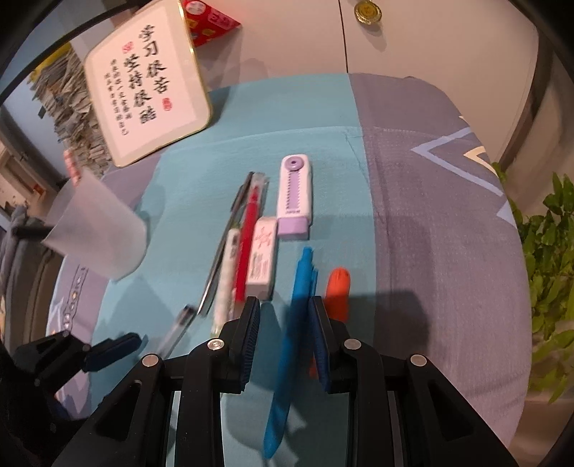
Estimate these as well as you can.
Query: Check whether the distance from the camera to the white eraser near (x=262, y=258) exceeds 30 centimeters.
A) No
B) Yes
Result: A
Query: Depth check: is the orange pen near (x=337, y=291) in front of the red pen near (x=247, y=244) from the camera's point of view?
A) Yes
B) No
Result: A
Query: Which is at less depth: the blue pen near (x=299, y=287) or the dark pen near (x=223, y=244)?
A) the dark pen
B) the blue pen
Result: B
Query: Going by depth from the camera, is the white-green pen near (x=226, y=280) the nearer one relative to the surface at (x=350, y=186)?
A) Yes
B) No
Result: A
